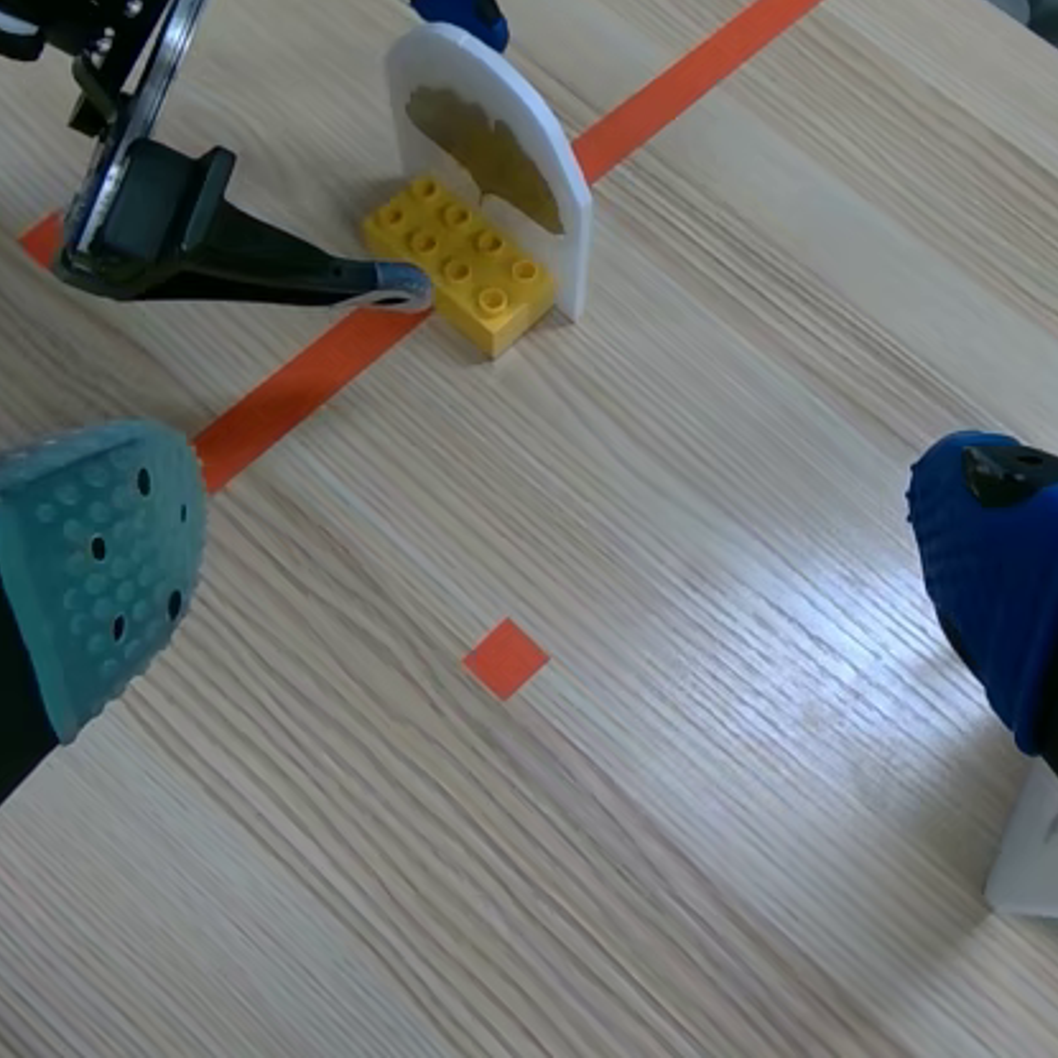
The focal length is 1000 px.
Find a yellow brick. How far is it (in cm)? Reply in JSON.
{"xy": [495, 291], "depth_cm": 34.8}
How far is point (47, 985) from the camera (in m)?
0.260
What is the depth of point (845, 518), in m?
0.364
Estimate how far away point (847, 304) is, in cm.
40.5
